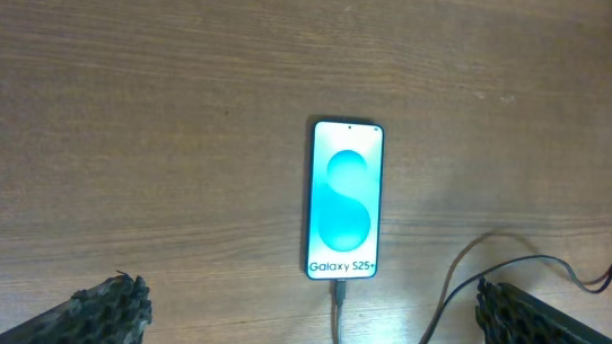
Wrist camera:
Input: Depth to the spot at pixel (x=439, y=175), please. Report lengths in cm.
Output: 40.4 cm
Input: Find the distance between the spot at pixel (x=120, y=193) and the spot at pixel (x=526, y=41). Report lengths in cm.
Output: 47.9 cm
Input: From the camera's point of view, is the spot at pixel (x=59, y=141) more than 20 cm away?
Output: Yep
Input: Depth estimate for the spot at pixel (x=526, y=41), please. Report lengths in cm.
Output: 43.1 cm
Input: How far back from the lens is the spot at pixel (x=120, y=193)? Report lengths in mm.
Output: 329 mm
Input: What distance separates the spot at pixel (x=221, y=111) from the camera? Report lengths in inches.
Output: 13.7 in
